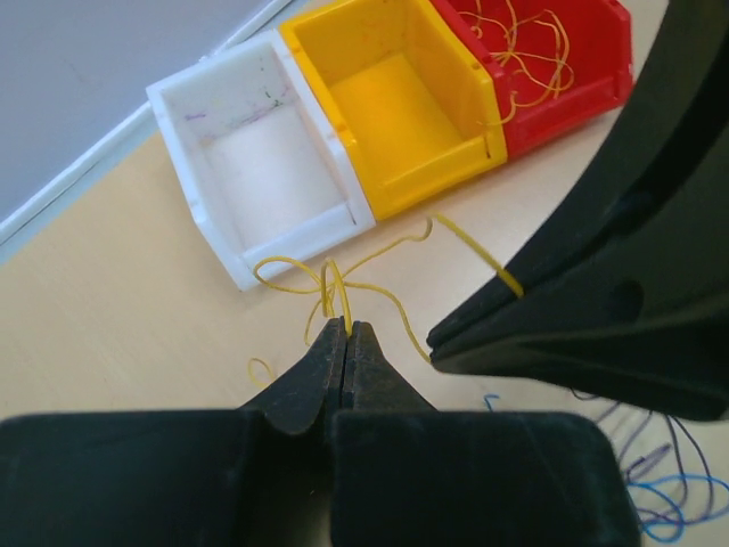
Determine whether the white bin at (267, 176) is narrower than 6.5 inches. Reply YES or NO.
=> YES.
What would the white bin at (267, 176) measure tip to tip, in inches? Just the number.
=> 7.3
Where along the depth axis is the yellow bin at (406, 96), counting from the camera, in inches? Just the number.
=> 16.6
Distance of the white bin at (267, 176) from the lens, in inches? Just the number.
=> 16.2
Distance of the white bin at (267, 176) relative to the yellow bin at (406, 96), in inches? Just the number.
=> 6.0
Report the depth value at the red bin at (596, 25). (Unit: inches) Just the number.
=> 14.0
